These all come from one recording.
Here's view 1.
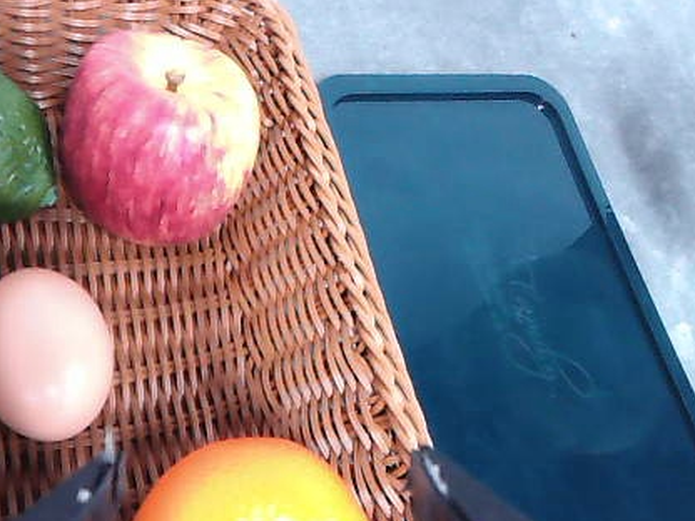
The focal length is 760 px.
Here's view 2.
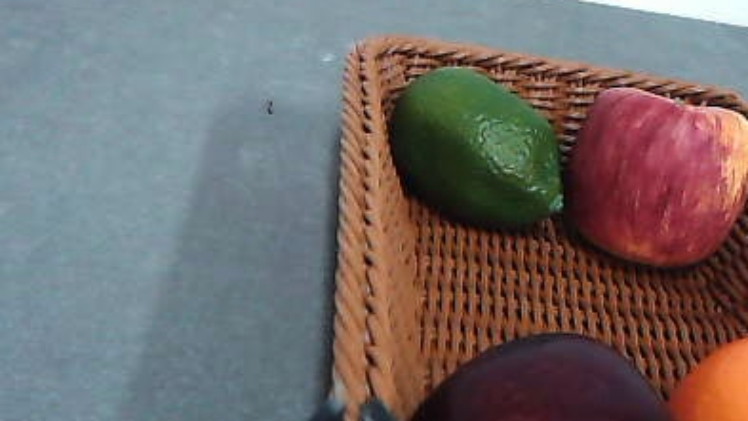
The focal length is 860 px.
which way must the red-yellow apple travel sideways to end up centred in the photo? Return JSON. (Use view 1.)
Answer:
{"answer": "right"}
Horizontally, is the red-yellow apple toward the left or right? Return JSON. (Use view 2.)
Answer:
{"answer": "right"}
